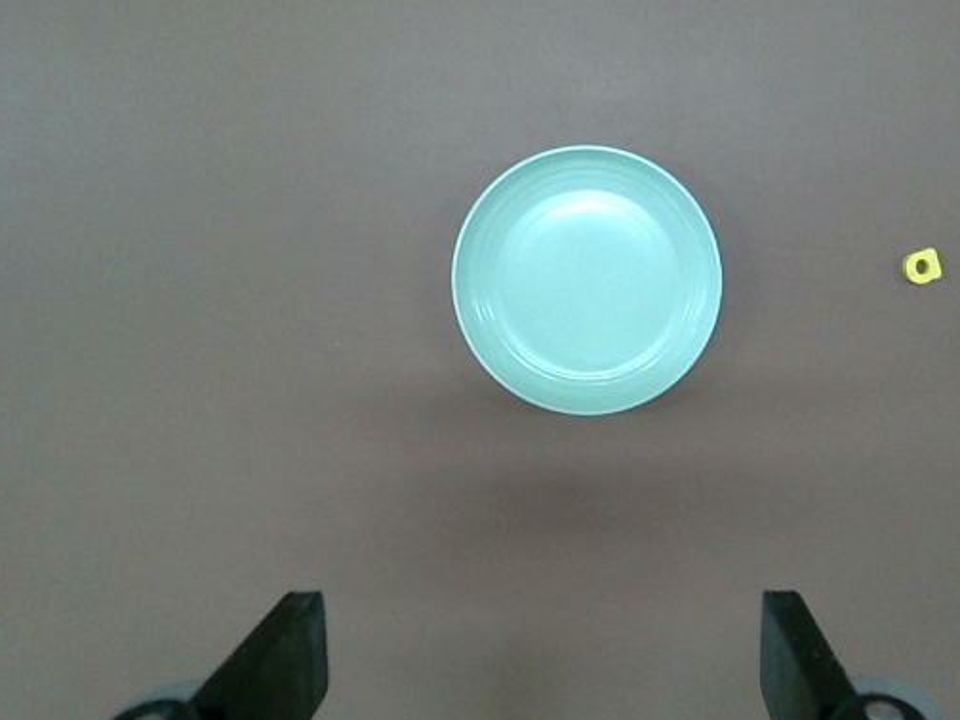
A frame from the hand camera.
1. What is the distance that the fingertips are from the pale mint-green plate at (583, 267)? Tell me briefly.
From the fingertips, the distance to the pale mint-green plate at (583, 267) comes to 15.9 inches.
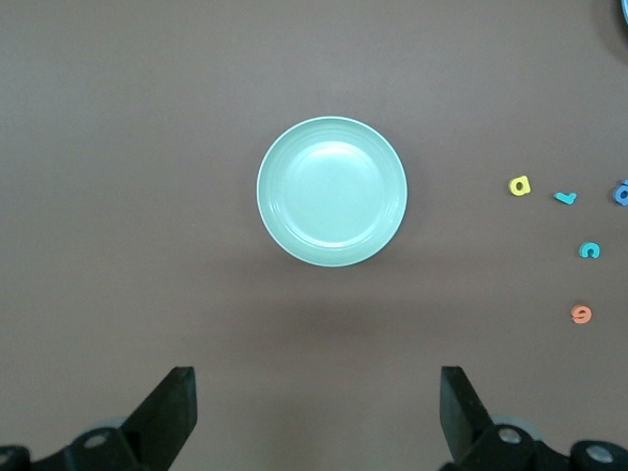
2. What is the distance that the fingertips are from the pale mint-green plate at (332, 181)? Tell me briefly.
From the fingertips, the distance to the pale mint-green plate at (332, 181) comes to 16.1 inches.
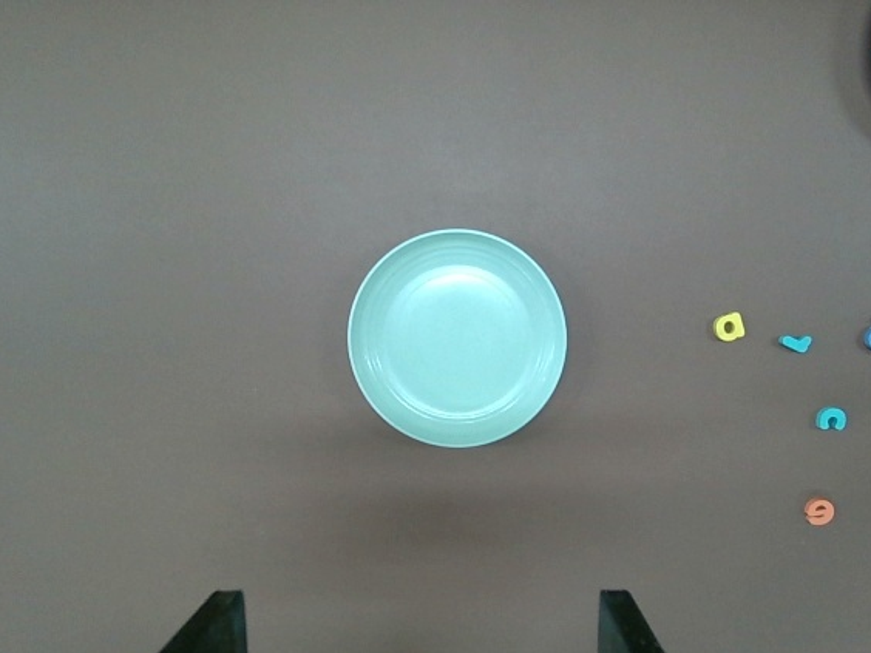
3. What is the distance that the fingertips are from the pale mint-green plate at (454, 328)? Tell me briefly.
From the fingertips, the distance to the pale mint-green plate at (454, 328) comes to 15.9 inches.
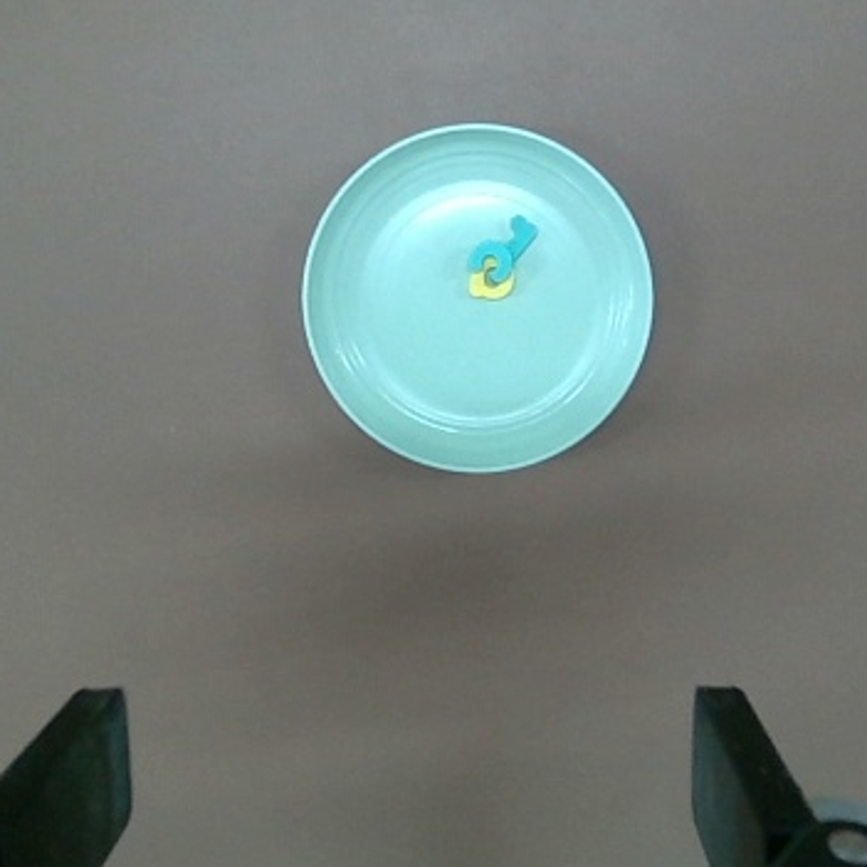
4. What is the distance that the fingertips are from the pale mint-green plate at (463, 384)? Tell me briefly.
From the fingertips, the distance to the pale mint-green plate at (463, 384) comes to 15.8 inches.
